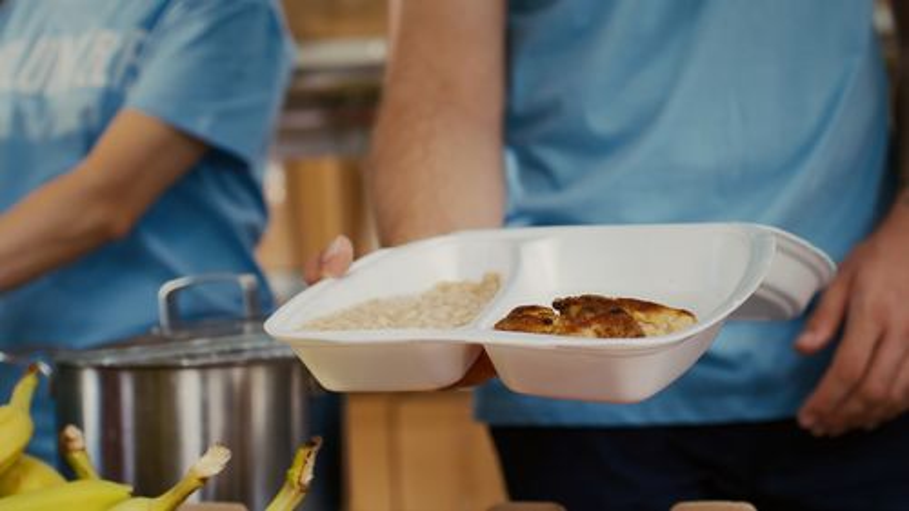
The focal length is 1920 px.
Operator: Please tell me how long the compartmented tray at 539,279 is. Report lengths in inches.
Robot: 9.7
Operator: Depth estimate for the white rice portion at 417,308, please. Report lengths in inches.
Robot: 33.3
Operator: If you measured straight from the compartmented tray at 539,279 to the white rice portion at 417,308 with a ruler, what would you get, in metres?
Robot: 0.057
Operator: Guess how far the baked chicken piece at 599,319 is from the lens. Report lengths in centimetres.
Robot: 75.7
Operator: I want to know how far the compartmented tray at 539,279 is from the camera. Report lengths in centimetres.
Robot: 86.0
